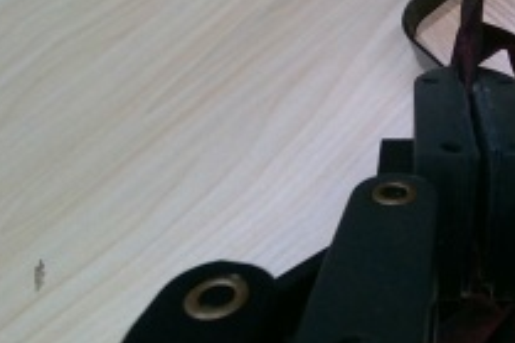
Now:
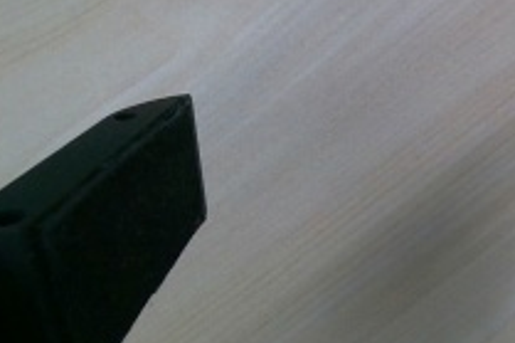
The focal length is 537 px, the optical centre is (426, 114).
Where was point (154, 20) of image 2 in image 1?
out of view
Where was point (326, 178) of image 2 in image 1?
out of view
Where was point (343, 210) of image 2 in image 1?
out of view
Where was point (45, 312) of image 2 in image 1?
on the gripper
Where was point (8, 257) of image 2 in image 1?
on the gripper
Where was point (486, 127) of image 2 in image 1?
out of view
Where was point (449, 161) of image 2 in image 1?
out of view
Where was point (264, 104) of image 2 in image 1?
out of view
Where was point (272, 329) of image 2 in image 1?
out of view
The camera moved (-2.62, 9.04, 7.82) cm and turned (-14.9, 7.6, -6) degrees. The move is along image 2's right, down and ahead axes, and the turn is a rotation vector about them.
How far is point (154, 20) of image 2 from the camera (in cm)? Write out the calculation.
Match in image 1: out of view, so can't triangulate
Depth: about 16.6 cm
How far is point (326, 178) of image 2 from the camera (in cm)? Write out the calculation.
Match in image 1: out of view, so can't triangulate
Depth: about 15.8 cm
